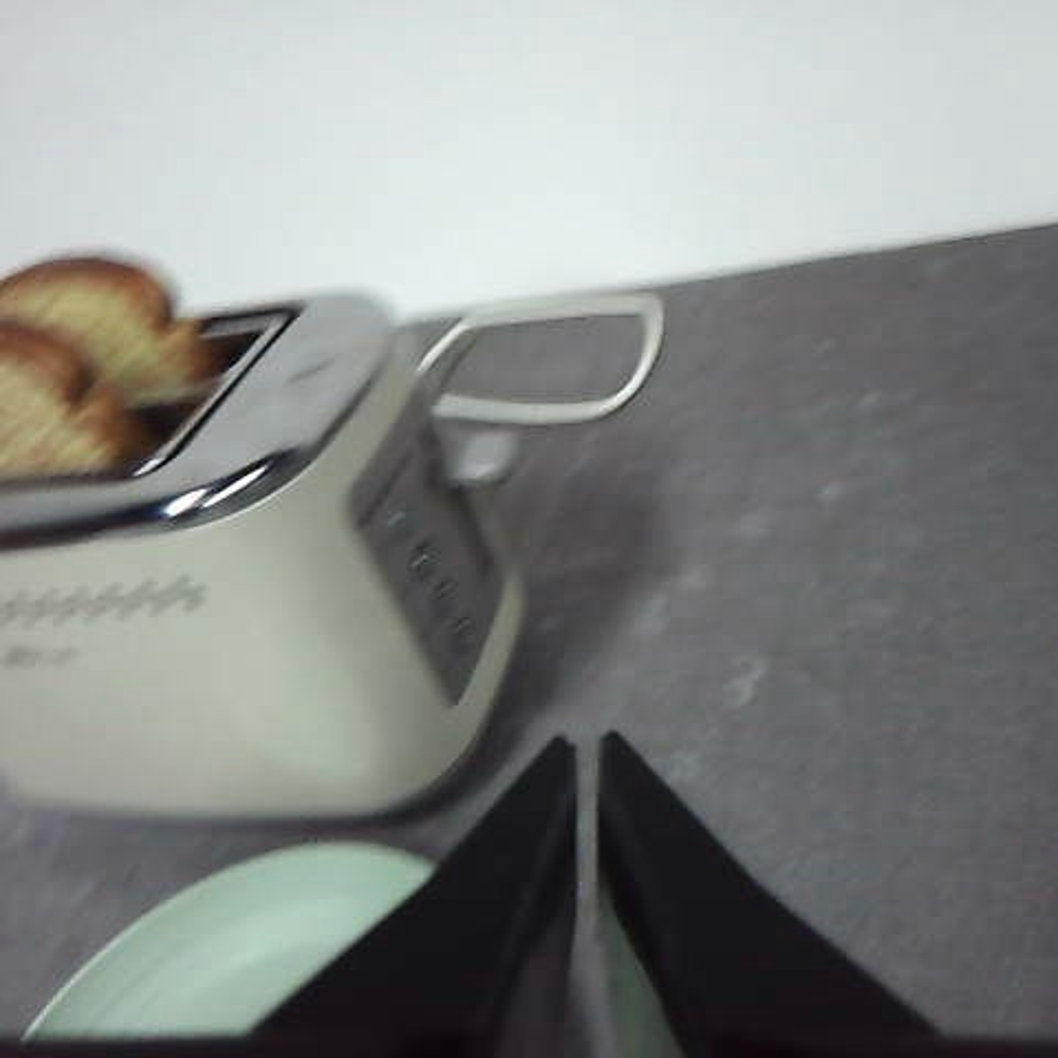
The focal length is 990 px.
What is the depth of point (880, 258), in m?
0.704
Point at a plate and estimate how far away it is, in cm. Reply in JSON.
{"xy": [219, 953], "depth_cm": 37.8}
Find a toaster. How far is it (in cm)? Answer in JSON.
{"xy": [263, 618], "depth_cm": 33.4}
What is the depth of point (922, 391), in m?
0.564
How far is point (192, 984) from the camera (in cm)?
37.3
